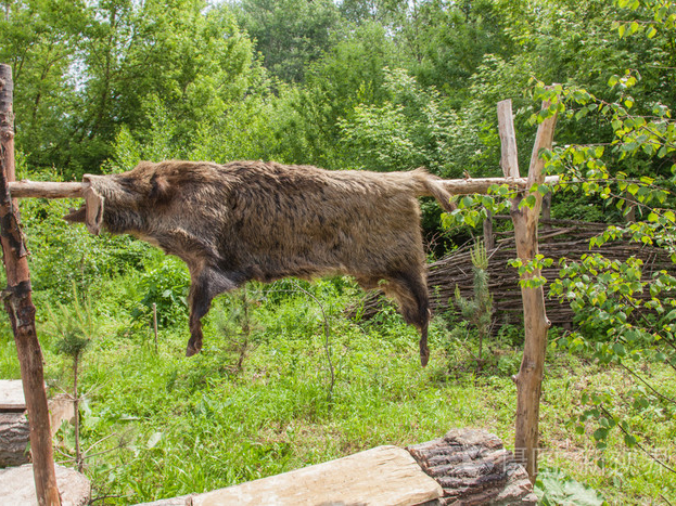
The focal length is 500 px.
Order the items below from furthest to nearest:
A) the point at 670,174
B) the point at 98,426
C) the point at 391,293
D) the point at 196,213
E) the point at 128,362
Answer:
the point at 670,174 > the point at 128,362 > the point at 98,426 > the point at 391,293 > the point at 196,213

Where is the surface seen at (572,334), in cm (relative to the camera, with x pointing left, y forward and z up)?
(-99, 213, -34)

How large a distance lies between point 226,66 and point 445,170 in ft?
29.3

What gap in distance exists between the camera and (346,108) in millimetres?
8564

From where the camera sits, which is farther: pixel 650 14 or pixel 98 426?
pixel 650 14

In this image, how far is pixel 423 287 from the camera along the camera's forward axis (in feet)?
8.21

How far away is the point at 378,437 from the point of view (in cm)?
372

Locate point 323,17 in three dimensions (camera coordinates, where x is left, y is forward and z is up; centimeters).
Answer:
(64, 2212, 1051)

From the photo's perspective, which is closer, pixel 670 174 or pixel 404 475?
pixel 404 475

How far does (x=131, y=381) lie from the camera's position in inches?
181

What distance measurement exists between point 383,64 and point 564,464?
27.5 feet

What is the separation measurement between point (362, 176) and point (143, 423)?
9.34ft

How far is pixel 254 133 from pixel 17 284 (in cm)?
717

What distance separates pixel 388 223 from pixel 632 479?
8.40 feet

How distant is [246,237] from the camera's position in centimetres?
223

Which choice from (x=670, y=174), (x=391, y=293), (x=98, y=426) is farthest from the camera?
(x=670, y=174)

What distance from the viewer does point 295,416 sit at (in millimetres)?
4073

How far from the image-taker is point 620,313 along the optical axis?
1.93 m

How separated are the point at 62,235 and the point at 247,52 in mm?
9219

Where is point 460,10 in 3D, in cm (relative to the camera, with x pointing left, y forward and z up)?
(-290, 1184, 576)

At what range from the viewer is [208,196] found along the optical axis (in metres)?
2.16

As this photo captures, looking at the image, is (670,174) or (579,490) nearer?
(579,490)

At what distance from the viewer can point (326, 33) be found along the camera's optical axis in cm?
2246
